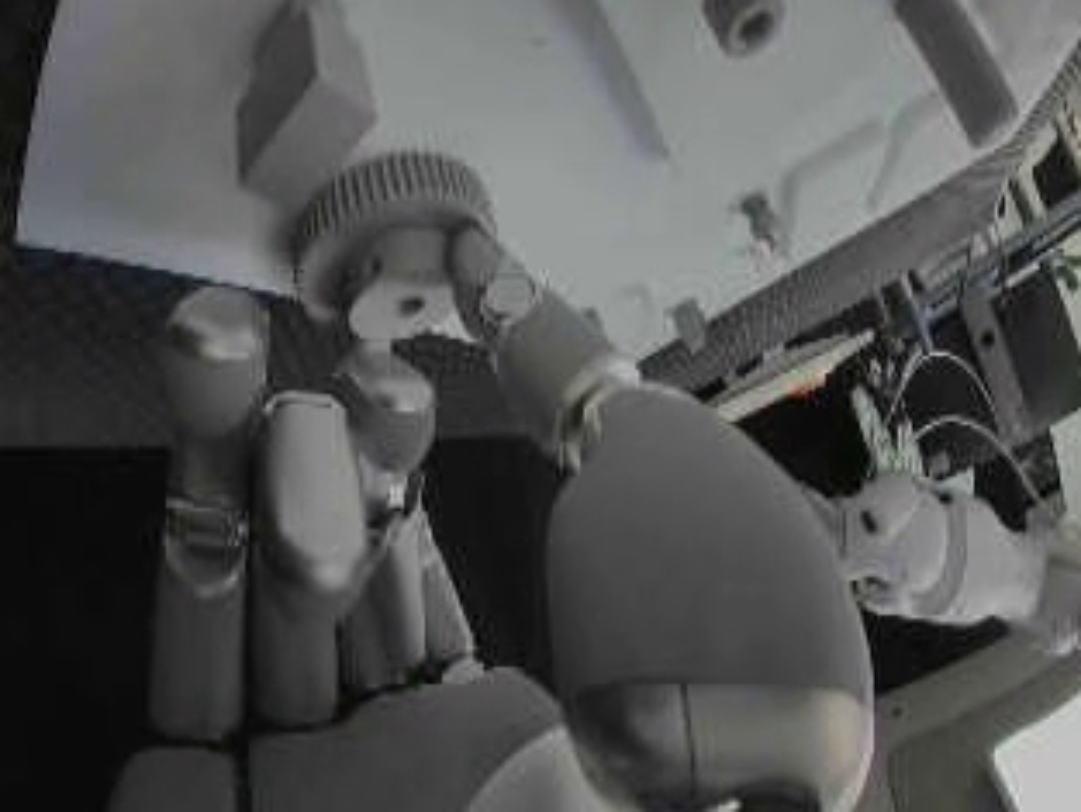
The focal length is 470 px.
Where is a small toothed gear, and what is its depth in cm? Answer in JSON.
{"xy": [333, 243], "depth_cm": 10.9}
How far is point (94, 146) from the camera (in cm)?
6.9
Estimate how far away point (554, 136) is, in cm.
11.9
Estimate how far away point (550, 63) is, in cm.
9.6
